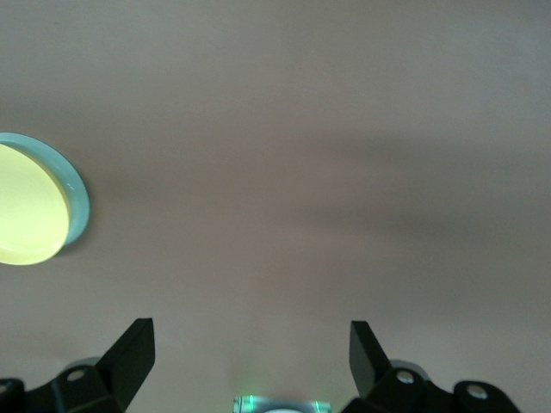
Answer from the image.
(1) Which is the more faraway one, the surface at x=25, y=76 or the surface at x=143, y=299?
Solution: the surface at x=143, y=299
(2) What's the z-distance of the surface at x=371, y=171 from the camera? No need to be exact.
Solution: about 0.47 m
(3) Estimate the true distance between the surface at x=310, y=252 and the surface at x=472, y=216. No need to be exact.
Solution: about 0.25 m
